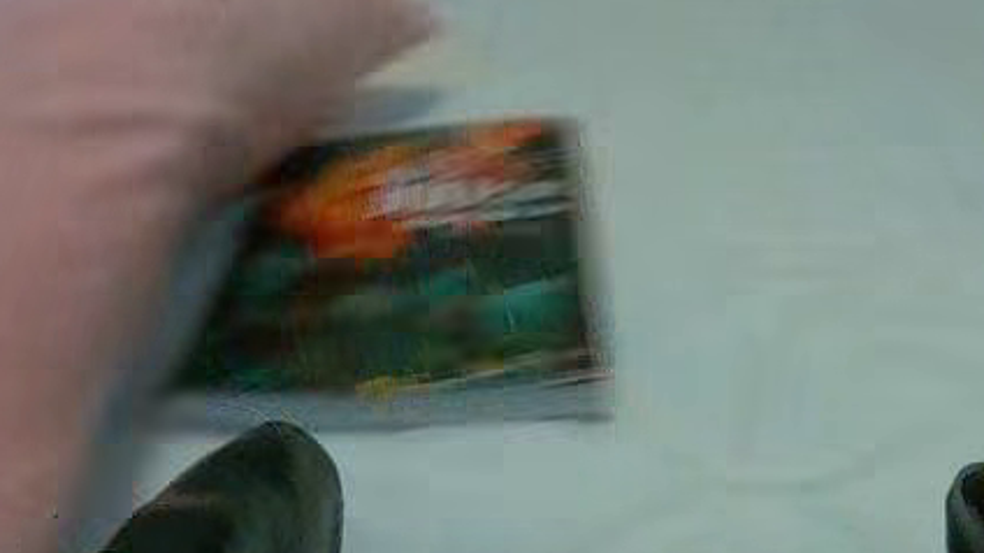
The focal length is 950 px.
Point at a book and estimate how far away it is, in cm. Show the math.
Position in the image: (418, 268)
Endpoints: (216, 286), (591, 265)
Apparent size = √((591 − 216)² + (286 − 265)²) = 376 px
Physical size ≈ 15.6 cm
Depth = focal length × physical size / apparent size = 950 × 15.6 / 376 = 39.4 cm
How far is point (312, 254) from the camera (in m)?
0.41
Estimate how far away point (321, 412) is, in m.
0.34
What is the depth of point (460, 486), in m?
0.33
